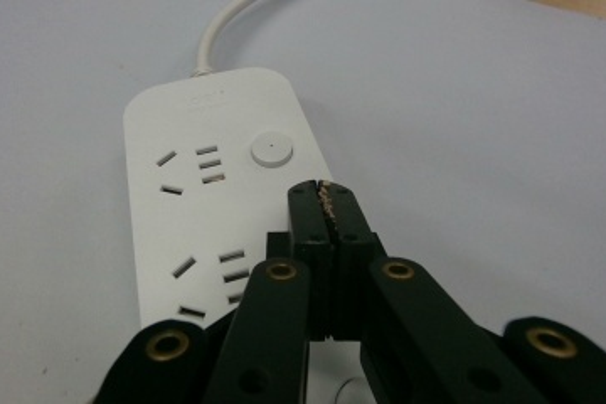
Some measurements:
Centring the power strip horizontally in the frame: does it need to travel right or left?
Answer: Right.
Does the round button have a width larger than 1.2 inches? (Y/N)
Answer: N.
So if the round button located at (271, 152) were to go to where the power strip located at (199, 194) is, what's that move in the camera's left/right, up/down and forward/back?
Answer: Left 0.9 inches, then down 0.6 inches, then back 0.3 inches.
